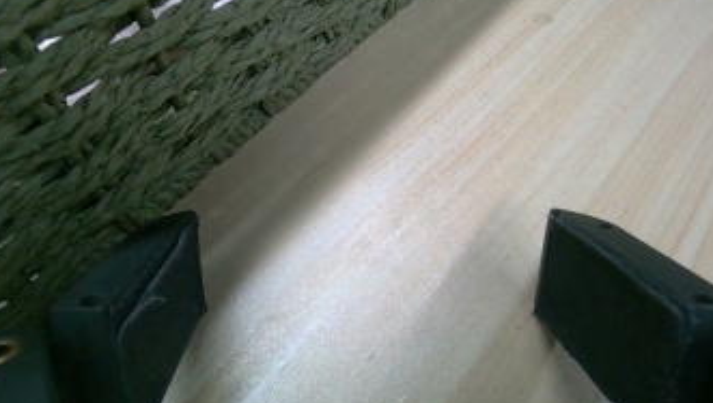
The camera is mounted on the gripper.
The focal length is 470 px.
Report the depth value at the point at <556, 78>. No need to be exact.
6 inches
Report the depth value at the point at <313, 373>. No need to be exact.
4 inches
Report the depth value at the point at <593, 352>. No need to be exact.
3 inches
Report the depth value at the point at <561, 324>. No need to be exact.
3 inches
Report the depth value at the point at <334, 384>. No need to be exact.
4 inches
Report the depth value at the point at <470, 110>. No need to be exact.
5 inches
